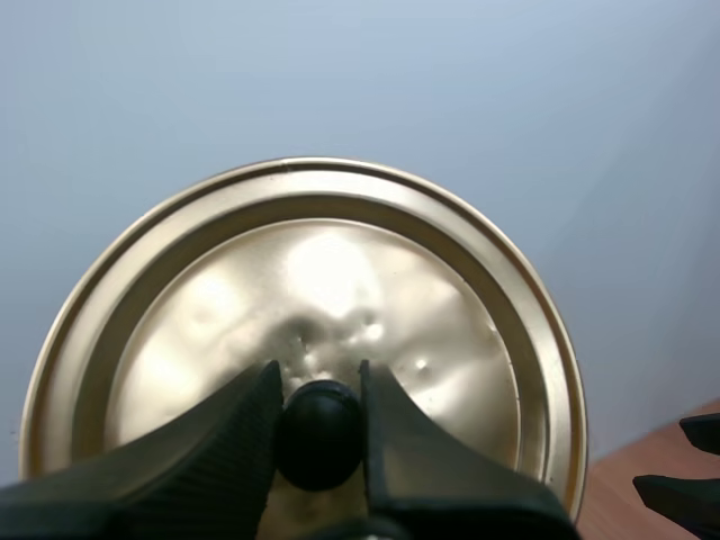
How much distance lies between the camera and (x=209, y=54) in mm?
331

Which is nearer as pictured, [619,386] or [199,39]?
[199,39]

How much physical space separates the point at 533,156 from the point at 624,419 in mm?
435

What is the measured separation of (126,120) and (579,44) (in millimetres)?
432

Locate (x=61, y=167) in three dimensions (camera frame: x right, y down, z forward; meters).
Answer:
(-0.222, -0.074, 0.313)

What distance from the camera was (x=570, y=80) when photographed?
452mm

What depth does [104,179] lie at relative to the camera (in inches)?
12.78

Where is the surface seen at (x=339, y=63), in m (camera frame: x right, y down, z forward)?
(-0.024, -0.173, 0.367)

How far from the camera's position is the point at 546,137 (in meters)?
0.460

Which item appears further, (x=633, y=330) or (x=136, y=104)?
(x=633, y=330)

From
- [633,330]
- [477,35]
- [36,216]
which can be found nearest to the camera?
[36,216]

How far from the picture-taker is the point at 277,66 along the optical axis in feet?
1.151

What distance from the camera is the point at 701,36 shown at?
0.493 meters

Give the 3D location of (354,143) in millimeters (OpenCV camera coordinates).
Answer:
(-12, -112, 391)

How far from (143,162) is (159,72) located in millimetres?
68

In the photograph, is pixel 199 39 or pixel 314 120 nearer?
pixel 199 39

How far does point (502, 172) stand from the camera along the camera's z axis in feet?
1.489

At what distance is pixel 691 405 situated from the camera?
2.256 ft

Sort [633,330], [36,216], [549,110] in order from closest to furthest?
[36,216]
[549,110]
[633,330]

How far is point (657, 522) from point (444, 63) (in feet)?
1.989

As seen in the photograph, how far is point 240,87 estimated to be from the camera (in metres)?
0.345

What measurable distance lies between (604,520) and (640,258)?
345 millimetres

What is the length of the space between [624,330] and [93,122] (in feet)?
2.098
